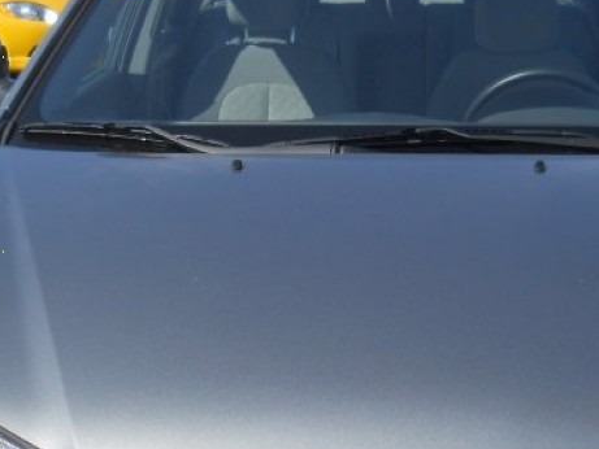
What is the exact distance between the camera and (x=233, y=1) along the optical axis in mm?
3673

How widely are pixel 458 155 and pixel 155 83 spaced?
85cm

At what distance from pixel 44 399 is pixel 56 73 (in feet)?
4.59

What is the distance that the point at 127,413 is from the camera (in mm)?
2056

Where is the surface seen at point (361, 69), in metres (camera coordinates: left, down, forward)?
(-0.14, -0.36, 3.41)

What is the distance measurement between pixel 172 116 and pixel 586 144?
949 mm

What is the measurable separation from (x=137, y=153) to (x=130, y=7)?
30.2 inches

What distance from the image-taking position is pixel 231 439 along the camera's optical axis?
2000 millimetres

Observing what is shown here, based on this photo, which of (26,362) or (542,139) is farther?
(542,139)

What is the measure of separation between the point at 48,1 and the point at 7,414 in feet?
38.1

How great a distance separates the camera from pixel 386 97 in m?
3.29

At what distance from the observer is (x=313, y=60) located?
11.3 ft

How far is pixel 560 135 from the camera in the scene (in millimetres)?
3027

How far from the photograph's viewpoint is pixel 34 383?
214 cm

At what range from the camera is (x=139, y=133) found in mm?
3111

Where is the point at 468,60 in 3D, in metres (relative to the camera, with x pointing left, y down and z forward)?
(-0.39, -0.38, 3.43)

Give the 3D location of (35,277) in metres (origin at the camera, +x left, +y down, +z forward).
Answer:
(0.42, 0.09, 2.41)

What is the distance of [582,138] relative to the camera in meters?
3.01

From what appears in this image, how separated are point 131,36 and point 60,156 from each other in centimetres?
71
